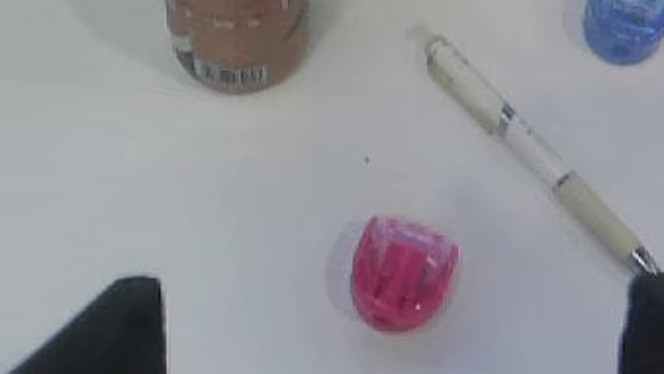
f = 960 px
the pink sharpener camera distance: 354 mm
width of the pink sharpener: 39 mm
